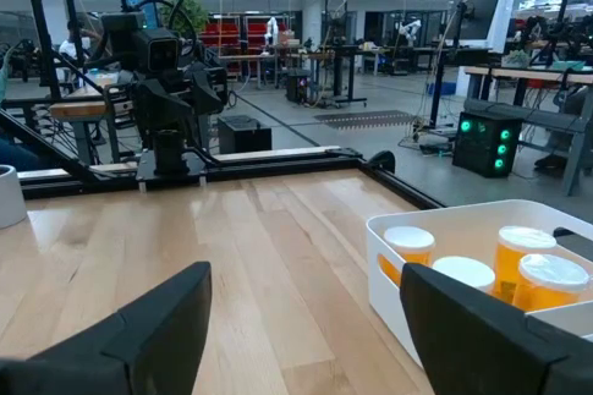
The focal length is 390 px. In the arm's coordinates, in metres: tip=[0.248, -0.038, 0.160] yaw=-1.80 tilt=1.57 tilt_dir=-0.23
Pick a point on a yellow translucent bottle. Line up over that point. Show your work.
Yellow translucent bottle: at (523, 240)
Spot straight below the gripper: below the picture
Error right in the picture: about 0.210 m
Error up in the picture: about 0.216 m
Picture right, in the arm's axes = (cos(yaw), sin(yaw)) = (cos(-1.80), sin(-1.80)) = (-0.227, -0.974)
Picture up, in the arm's axes = (-sin(yaw), cos(yaw)) = (0.974, -0.227)
Move = error right * picture right + error up * picture up = 0.210 * (-0.227, -0.974) + 0.216 * (0.974, -0.227) = (0.163, -0.254) m
Target = tip + move = (0.248, -0.038) + (0.163, -0.254) = (0.411, -0.292) m
Distance to move = sqrt(0.163^2 + (-0.254)^2) = 0.302 m
Lined up already (within 0.02 m)? 0.302 >= 0.02, so no
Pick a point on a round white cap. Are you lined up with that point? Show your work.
Round white cap: at (410, 239)
Spot straight below the gripper: below the picture
Error right in the picture: about 0.114 m
Error up in the picture: about 0.230 m
Picture right, in the arm's axes = (cos(yaw), sin(yaw)) = (cos(-1.80), sin(-1.80)) = (-0.227, -0.974)
Picture up, in the arm's axes = (-sin(yaw), cos(yaw)) = (0.974, -0.227)
Move = error right * picture right + error up * picture up = 0.114 * (-0.227, -0.974) + 0.230 * (0.974, -0.227) = (0.198, -0.163) m
Target = tip + move = (0.248, -0.038) + (0.198, -0.163) = (0.446, -0.201) m
Distance to move = sqrt(0.198^2 + (-0.163)^2) = 0.256 m
Lined up (within 0.02 m)? 0.256 >= 0.02, so no
